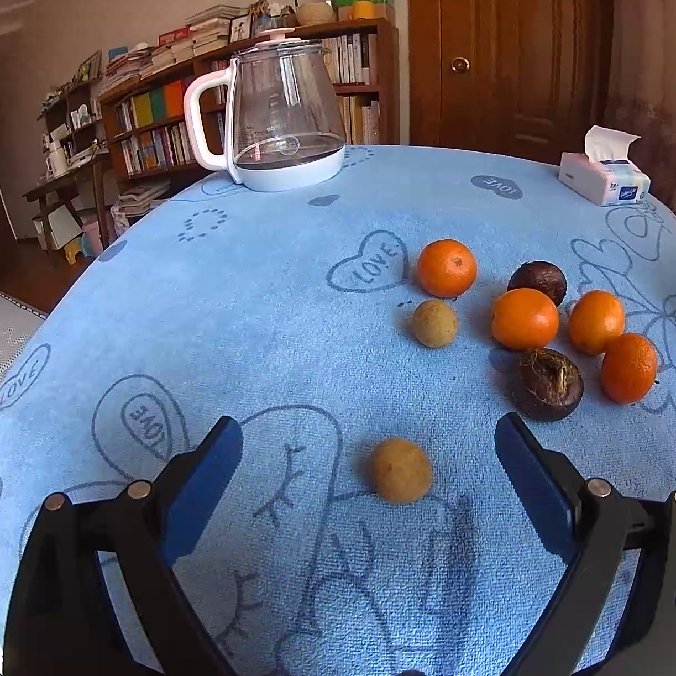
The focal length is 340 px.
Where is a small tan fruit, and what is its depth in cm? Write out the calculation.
Pixel: (434, 321)
Endpoints: (435, 299), (435, 347)
Apparent span = 347 - 299 = 48 px
Real span ≈ 2.7 cm
Distance = focal length · real span / apparent span = 340 · 2.7 / 48 = 19.1 cm
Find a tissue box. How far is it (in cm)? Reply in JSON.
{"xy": [603, 181], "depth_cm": 33.4}
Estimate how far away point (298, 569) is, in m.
0.105
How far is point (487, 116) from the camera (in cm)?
113.3
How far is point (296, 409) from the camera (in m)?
0.165
